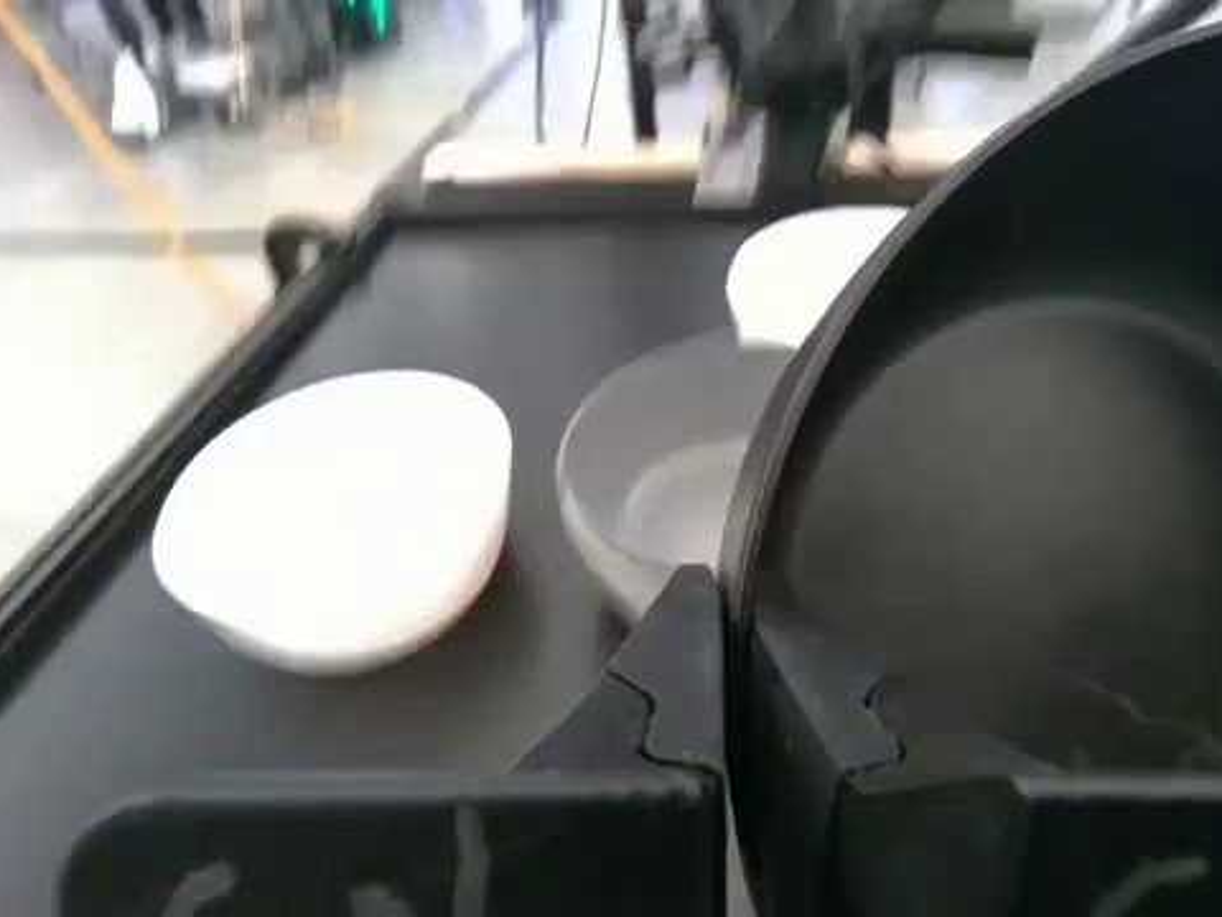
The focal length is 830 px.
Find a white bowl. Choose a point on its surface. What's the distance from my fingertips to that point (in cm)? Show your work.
Where the fingertips would meet: at (724, 610), depth ≈ 11.0 cm
White bowl: at (332, 513), depth ≈ 44.1 cm
Forward = object depth − fingertip depth = 44.1 − 11.0 = 33.1 cm
Right of the fingertips ≈ -18.0 cm
Down from the fingertips ≈ 0.6 cm
Distance = √(forward² + right² + down²) = √(33.1² + (-18.0)² + 0.6²) = 37.7 cm
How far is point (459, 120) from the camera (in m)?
3.546
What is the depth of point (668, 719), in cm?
6.6
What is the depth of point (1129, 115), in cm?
11.9
